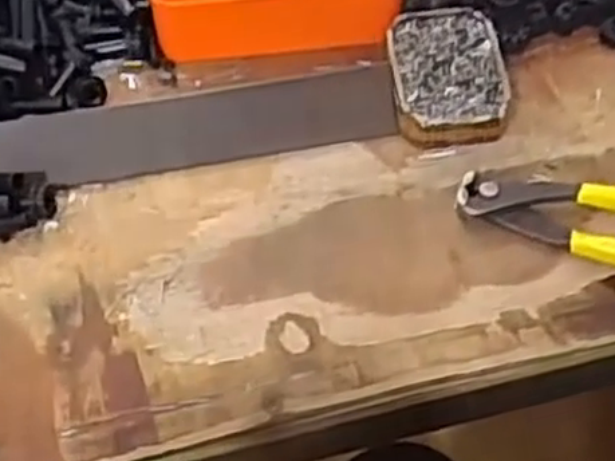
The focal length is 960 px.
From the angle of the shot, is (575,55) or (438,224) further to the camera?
(575,55)

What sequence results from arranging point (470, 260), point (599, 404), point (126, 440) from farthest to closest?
point (599, 404) → point (470, 260) → point (126, 440)

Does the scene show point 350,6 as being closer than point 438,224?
No

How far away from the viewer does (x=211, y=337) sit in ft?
1.502

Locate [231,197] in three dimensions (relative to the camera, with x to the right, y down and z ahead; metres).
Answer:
(-0.040, -0.017, 0.507)

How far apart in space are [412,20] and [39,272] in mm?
250

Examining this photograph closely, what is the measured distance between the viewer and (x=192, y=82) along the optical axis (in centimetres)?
55.6

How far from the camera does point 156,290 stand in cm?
47.4

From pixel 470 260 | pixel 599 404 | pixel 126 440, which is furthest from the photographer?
pixel 599 404

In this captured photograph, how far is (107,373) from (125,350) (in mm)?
14

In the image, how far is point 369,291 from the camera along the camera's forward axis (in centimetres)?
46.9

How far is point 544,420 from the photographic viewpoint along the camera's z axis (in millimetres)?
945

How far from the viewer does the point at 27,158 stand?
511 millimetres

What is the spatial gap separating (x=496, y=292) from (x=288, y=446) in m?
0.125

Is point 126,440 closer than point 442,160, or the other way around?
point 126,440

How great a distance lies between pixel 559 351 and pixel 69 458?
229 mm

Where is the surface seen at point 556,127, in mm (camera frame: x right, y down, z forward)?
(136, -56, 529)

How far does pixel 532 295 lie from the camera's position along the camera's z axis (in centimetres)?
46.4

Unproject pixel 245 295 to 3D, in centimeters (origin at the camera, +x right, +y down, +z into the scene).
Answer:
(-3.0, 3.2, 47.1)

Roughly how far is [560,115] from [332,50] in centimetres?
13.3

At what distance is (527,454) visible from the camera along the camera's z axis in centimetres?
95.1

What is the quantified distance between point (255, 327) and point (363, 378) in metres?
0.059

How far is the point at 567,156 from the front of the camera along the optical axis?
0.512 meters
